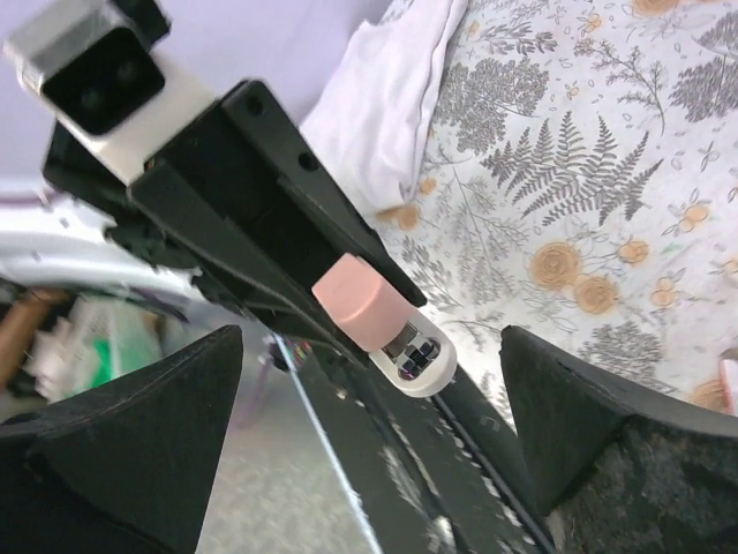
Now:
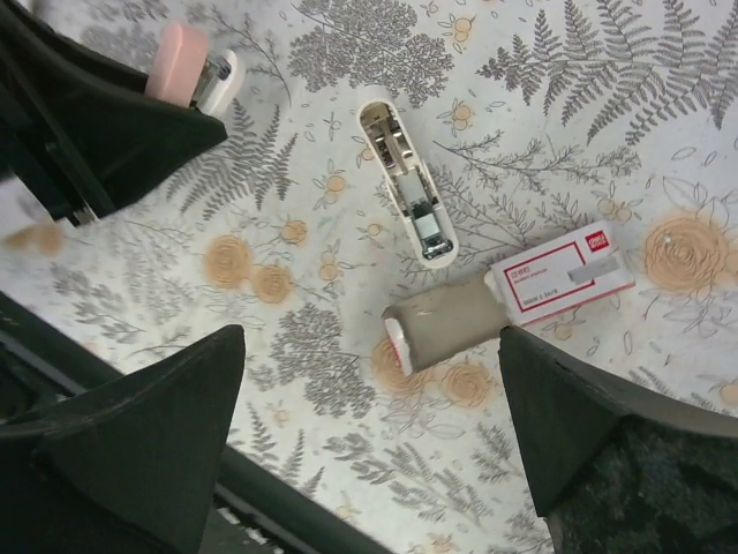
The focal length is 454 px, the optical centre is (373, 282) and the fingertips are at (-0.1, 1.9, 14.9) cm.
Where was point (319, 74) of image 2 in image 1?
[706, 104]
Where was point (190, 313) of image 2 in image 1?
[507, 301]
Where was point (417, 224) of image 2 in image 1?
out of view
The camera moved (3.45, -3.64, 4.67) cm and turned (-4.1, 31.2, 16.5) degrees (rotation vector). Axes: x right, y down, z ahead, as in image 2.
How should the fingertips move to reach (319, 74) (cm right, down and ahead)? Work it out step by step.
In image 1: (706, 104)
Lens distortion: too large to triangulate
Estimated depth ≈ 31.9 cm
Right of the camera = (x - centre x) * depth / focal length = (319 - 373) * 31.9 / 454 = -3.8 cm
Down from the camera = (y - centre y) * depth / focal length = (74 - 282) * 31.9 / 454 = -14.6 cm
From the fingertips = (right, down, depth) - fingertips = (-3.8, -14.6, 31.9) - (-0.1, 1.9, 14.9) = (-3.7, -16.5, 17.0) cm
Would the fingertips close on that exact spot? no
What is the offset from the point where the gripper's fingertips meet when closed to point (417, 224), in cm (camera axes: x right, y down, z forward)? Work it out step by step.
In image 1: out of view, so can't triangulate
Estimated depth ≈ 27.7 cm
Right of the camera = (x - centre x) * depth / focal length = (417 - 373) * 27.7 / 454 = 2.7 cm
Down from the camera = (y - centre y) * depth / focal length = (224 - 282) * 27.7 / 454 = -3.5 cm
From the fingertips = (right, down, depth) - fingertips = (2.7, -3.5, 27.7) - (-0.1, 1.9, 14.9) = (2.8, -5.4, 12.8) cm
Would the fingertips close on that exact spot? no
